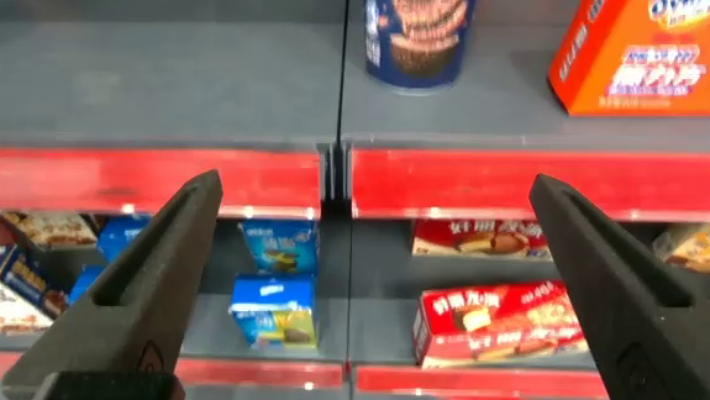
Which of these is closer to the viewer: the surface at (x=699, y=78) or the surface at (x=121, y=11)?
The surface at (x=699, y=78)
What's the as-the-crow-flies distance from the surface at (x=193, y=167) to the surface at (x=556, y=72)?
0.237 metres
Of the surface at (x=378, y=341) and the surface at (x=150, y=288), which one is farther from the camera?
The surface at (x=378, y=341)
